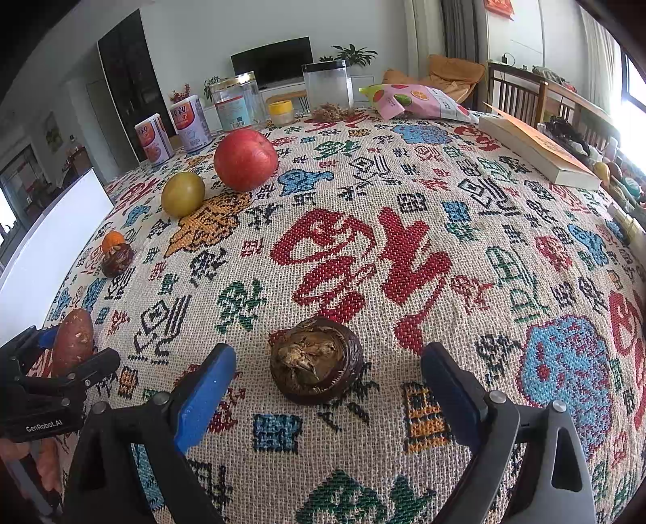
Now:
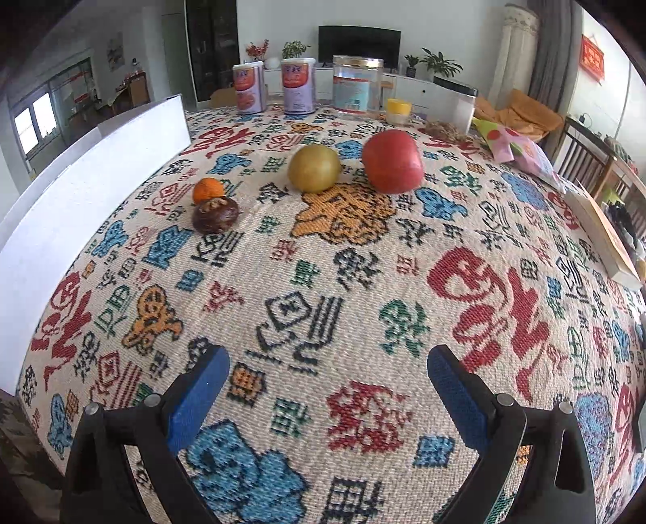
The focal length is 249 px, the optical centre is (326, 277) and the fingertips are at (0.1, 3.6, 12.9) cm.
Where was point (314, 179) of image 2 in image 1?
[177, 203]
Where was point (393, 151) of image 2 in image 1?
[229, 151]
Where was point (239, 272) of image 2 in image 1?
[129, 298]
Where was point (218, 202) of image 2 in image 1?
[113, 249]
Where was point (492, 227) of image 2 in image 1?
[365, 178]
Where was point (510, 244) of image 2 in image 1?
[380, 186]
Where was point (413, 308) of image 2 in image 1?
[250, 284]
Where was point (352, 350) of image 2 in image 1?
[193, 337]
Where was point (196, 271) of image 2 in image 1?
[106, 307]
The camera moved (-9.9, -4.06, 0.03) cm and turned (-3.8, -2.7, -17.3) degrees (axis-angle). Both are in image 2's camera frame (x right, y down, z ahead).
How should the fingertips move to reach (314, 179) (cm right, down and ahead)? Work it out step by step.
Match in image 1: (177, 203)
Lens distortion: too large to triangulate
Estimated depth ≈ 21.5 cm
Right of the camera ≈ -1.1 cm
Down from the camera ≈ -9.0 cm
From the fingertips = (right, down, depth) − fingertips = (-1.1, -9.0, 21.5) − (0.1, 3.6, 12.9) = (-1.2, -12.6, 8.6) cm
If I closed now, would that point be between the fingertips? no
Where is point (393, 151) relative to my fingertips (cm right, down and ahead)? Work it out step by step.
Match in image 1: (229, 151)
Lens distortion: too large to triangulate
Estimated depth ≈ 19.6 cm
Right of the camera ≈ 5.9 cm
Down from the camera ≈ -11.3 cm
From the fingertips = (right, down, depth) − fingertips = (5.9, -11.3, 19.6) − (0.1, 3.6, 12.9) = (5.8, -14.9, 6.7) cm
If I closed now, would that point be between the fingertips? no
